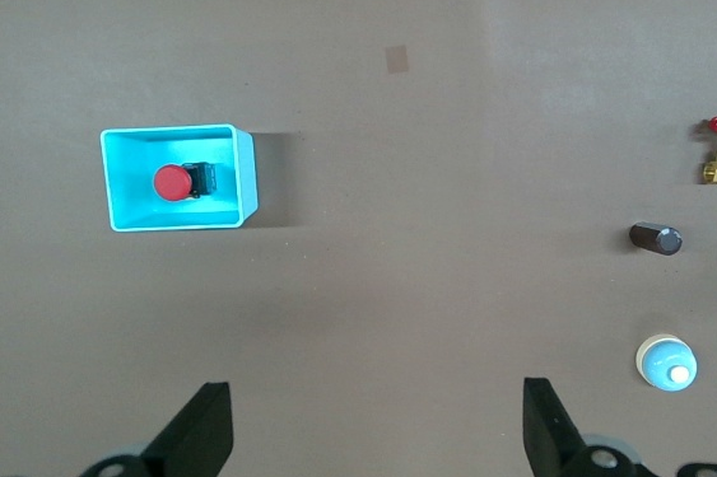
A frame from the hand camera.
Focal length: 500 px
Q: How close are the fingertips to the red button near column 171, row 181, distance-wise in cm? Round it. Number only.
A: 43
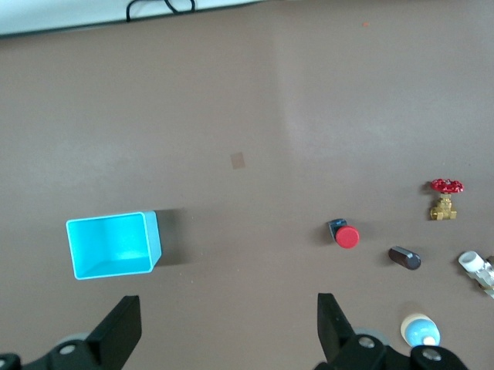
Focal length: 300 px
Q: How close are the fingertips to the red button near column 347, row 234, distance-wise in cm? Round it. Number only.
A: 37
